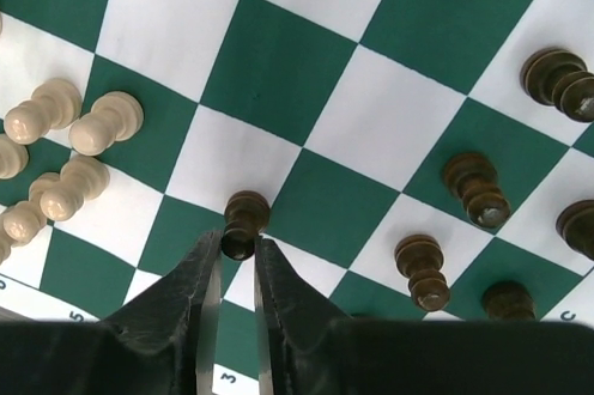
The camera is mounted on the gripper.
> Nudging the dark brown pawn located at (471, 176) so it sits nearer the image's vertical centre line means moving it which way, right or left?
left
> To help someone find the cream pawn located at (114, 120), should I tell them to look right of the dark brown pawn located at (471, 176) in the image?
no
> Should the camera pan left to bring the cream pawn located at (114, 120) to the centre of the shot?
yes
